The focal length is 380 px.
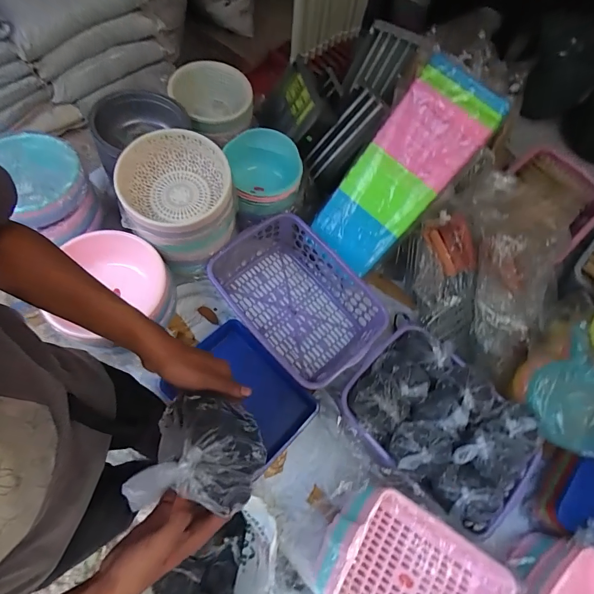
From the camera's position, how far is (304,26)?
1203 mm

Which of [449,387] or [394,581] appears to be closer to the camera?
[394,581]

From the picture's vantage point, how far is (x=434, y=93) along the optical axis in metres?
0.863

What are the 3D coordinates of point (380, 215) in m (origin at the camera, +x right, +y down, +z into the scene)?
(0.226, -0.222, 1.024)

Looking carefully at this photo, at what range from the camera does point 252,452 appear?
0.431 meters

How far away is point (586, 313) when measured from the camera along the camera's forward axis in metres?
0.960

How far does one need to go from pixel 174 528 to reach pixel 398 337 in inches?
28.62

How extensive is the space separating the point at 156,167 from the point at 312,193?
1.471ft

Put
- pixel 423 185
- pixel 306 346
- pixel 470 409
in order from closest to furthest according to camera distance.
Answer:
pixel 470 409, pixel 423 185, pixel 306 346

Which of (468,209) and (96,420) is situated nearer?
(96,420)

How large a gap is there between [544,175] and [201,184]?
114.0 centimetres

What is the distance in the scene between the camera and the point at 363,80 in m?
1.047

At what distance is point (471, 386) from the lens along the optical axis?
2.910ft

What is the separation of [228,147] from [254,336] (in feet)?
1.815

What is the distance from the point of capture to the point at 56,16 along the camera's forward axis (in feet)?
4.195

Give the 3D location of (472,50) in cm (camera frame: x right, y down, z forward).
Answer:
(51.0, -71.7, 109.5)

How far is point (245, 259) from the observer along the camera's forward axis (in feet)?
3.706

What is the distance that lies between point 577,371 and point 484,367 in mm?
207

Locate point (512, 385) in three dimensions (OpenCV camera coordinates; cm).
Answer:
(57.6, 23.8, 100.7)

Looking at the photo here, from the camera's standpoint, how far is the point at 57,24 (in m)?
1.280

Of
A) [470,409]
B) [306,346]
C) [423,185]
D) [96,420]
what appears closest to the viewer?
[96,420]

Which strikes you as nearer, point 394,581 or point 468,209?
point 394,581

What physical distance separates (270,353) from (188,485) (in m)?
0.632
